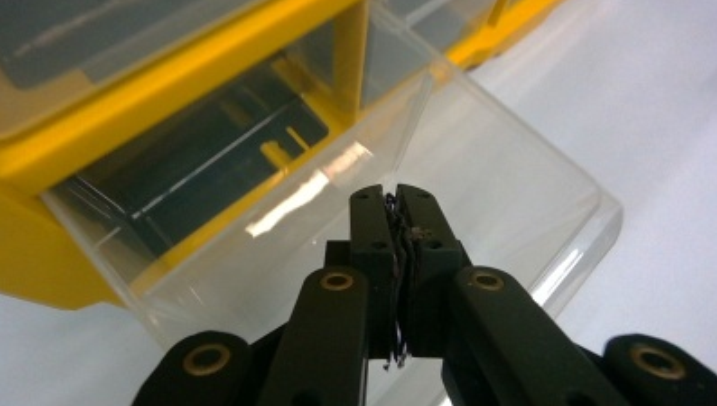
In this picture, how far from the camera is the spot at pixel (208,172)?
Options: 19.7 cm | 135.5 cm | 37.5 cm | 71.3 cm
19.7 cm
Checking: how far is the spot at pixel (484,276) from the spot at pixel (208,172)?
Options: 8.6 cm | 16.0 cm
16.0 cm
the spot at pixel (416,332) further from lens than the pulled-out drawer at (548,197)
Options: No | Yes
No
What's the range from the camera to the spot at pixel (233,55)?
Options: 11.0 cm | 2.8 cm | 5.5 cm
11.0 cm
What's the range from the camera to the spot at pixel (499,311)?
Options: 6.6 cm | 11.6 cm
6.6 cm
Which of the spot at pixel (484,276) and the spot at pixel (430,17) is the camera farther from?
Options: the spot at pixel (430,17) | the spot at pixel (484,276)
the spot at pixel (430,17)
What's the 3D distance the spot at pixel (212,177) to the pulled-out drawer at (548,197)?
Options: 4.7 cm | 15.2 cm | 8.4 cm | 27.4 cm
15.2 cm
what's the real distance the spot at pixel (416,332) to the spot at pixel (233,55)
Options: 8.9 cm | 4.4 cm
8.9 cm
